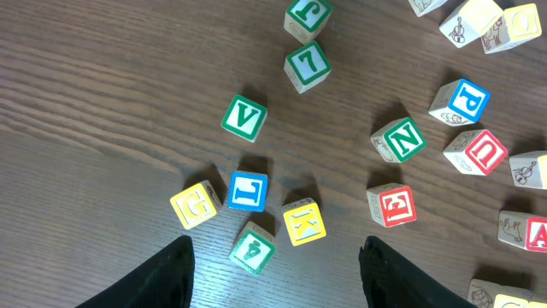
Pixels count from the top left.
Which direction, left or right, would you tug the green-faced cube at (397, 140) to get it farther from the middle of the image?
Right.

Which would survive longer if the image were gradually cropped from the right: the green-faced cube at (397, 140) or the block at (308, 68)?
The block.

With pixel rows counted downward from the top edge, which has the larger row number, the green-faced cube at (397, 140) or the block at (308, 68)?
The green-faced cube.

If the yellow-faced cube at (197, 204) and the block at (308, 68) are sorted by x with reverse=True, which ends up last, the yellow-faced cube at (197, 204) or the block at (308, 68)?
The yellow-faced cube.

